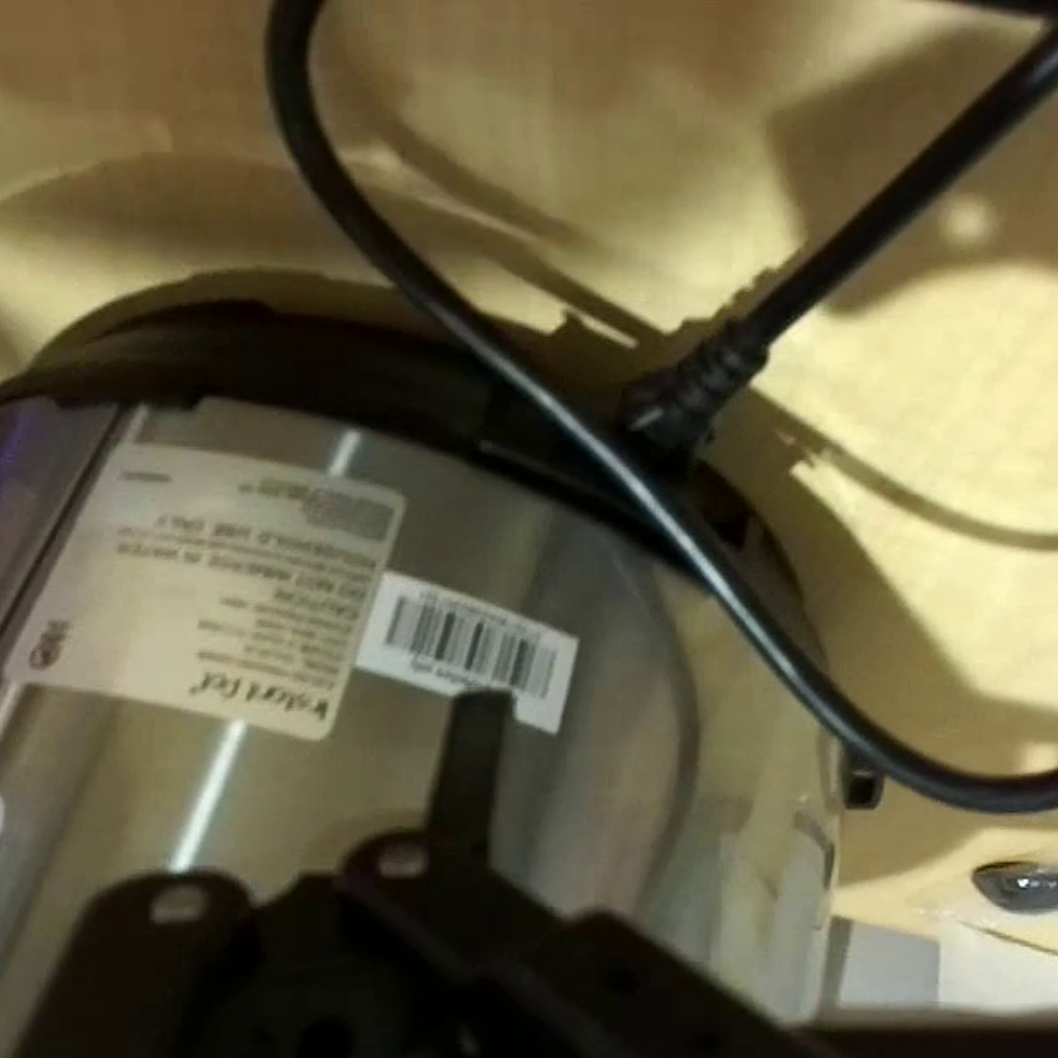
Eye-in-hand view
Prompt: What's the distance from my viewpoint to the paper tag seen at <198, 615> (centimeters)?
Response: roughly 22.7 centimeters

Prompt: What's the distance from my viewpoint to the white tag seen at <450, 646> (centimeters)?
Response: roughly 23.5 centimeters

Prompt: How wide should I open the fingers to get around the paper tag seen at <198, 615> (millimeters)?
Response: roughly 59 millimeters

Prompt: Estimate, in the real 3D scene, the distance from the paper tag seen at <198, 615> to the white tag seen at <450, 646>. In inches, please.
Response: roughly 1.8 inches

